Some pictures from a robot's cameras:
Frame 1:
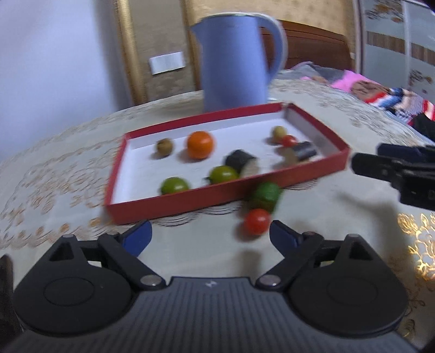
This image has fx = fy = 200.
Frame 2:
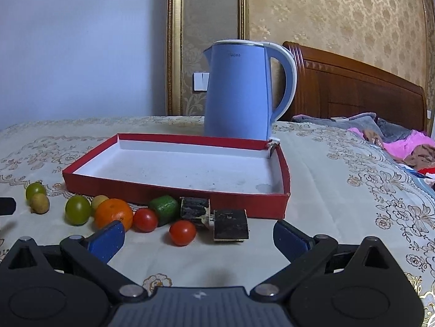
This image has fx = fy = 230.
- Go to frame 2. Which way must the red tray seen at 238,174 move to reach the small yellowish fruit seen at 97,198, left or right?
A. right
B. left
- B. left
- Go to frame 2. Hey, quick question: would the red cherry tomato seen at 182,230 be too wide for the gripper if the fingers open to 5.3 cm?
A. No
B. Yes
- A. No
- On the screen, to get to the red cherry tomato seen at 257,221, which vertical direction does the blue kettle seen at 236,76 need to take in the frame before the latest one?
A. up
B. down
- B. down
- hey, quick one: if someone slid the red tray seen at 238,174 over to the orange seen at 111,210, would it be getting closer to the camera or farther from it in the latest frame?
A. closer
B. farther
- A. closer
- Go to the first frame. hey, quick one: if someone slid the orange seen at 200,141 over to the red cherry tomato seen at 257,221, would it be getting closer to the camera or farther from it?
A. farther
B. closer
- B. closer
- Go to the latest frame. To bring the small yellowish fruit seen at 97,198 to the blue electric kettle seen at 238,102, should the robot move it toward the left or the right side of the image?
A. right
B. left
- A. right
